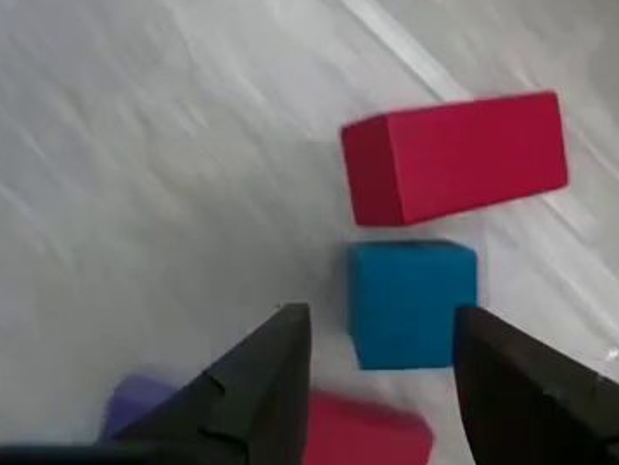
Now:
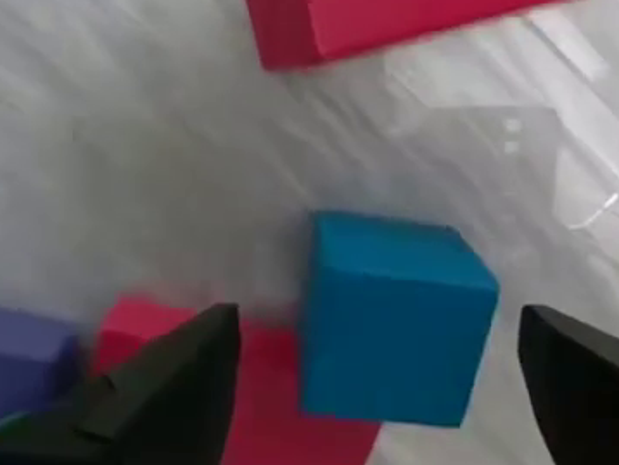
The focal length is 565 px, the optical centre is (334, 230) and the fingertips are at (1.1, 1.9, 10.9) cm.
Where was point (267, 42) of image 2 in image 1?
[360, 208]
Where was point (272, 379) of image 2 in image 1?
[341, 423]
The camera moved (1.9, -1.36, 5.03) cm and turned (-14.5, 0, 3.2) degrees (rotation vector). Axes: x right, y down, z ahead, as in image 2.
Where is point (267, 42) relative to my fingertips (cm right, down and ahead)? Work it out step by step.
Same point in image 1: (360, 208)
Lens distortion: small
Corrected for the turn = (360, 208) rotated by (14.5, 0, -3.2) degrees = (356, 59)
Disparity in x = 356 - 267 = 89 px
Pixels from centre = 356 - 334 = 22 px
Depth = (focal length · move right - pixels from centre · move ahead) / disparity = (565 · 1.9 - 22 · 5.03) / 89 = (1073.5 - 110.66) / 89 = 962.84 / 89 = 10.8 cm
Right of the camera = (x - centre x) · depth / focal length = (267 - 334) · 10.8 / 565 = -1.3 cm
Down from the camera = (y - centre y) · depth / focal length = (42 - 230) · 10.8 / 565 = -3.6 cm
From the fingertips = (right, down, depth) - fingertips = (-1.3, -3.6, 10.8) - (1.1, 1.9, 10.9) = (-2.4, -5.5, -0.1) cm
Would the fingertips close on that exact spot? no
